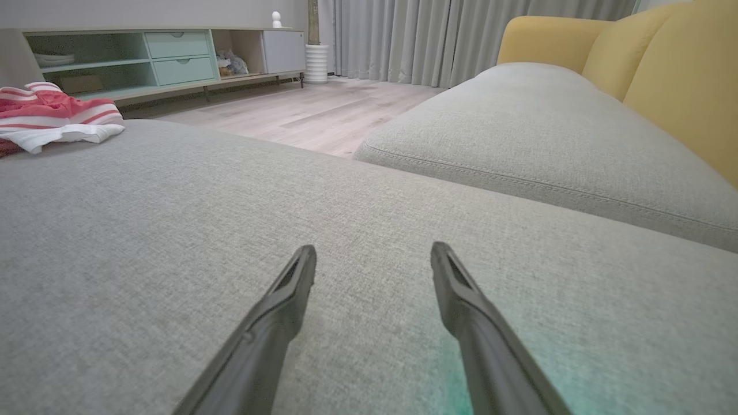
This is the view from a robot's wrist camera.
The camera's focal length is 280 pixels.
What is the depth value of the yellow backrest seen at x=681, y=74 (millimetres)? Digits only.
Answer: 669
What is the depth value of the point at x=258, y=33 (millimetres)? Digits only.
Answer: 2251
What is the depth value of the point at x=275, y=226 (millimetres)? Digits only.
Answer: 155
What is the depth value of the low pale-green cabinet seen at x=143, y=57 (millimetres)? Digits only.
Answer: 1637
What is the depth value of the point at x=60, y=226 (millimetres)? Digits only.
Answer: 150
